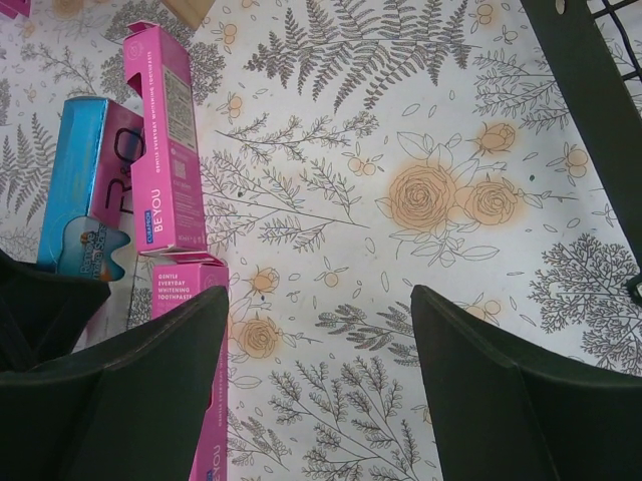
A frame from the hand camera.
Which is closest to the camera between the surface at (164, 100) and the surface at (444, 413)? surface at (444, 413)
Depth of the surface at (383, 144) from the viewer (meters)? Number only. 0.255
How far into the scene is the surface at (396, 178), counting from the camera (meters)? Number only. 0.250
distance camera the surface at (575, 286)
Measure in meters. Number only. 0.215
